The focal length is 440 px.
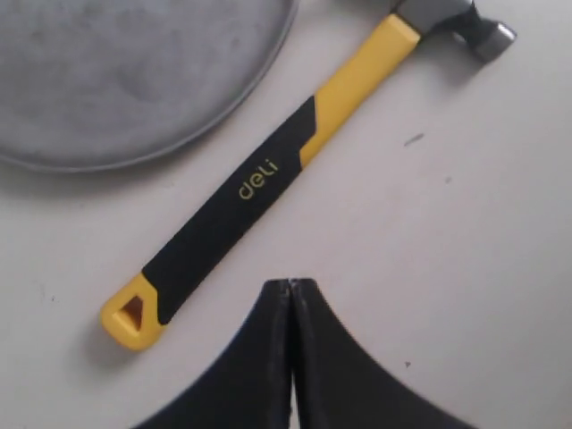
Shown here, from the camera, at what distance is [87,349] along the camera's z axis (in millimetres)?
274

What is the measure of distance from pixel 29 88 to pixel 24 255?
0.105 m

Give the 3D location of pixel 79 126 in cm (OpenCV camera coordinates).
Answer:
(-12.9, -4.3, 27.9)

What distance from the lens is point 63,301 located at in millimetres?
276

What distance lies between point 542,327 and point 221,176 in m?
0.213

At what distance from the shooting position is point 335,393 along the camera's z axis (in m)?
0.066

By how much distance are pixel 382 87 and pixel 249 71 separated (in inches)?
3.24

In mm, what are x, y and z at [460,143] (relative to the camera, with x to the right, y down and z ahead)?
(108, -31, 270)

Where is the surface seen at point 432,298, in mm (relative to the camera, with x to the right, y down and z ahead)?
(89, 63, 267)

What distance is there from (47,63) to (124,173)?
8.7 centimetres

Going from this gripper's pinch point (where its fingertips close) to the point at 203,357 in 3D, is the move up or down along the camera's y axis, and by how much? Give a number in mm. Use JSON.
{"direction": "down", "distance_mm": 67}

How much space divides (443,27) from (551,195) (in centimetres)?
12.0

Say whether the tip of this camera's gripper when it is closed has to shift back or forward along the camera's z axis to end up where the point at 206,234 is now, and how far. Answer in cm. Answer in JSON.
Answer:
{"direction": "forward", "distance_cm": 13.3}

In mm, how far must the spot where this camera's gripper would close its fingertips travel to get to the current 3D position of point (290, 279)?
151

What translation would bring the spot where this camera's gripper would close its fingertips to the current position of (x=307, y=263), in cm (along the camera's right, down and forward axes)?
(1.2, 1.0, 15.0)

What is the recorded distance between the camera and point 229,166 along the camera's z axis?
0.900ft

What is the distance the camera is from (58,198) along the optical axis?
0.916 feet

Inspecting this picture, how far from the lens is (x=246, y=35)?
0.900 feet

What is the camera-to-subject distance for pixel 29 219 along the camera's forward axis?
279 mm

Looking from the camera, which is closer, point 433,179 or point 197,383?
point 197,383

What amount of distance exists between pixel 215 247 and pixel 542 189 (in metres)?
0.198

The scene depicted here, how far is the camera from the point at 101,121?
0.278m

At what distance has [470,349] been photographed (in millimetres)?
265

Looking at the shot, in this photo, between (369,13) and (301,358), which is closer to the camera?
(301,358)

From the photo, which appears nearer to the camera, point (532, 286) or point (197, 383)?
point (197, 383)
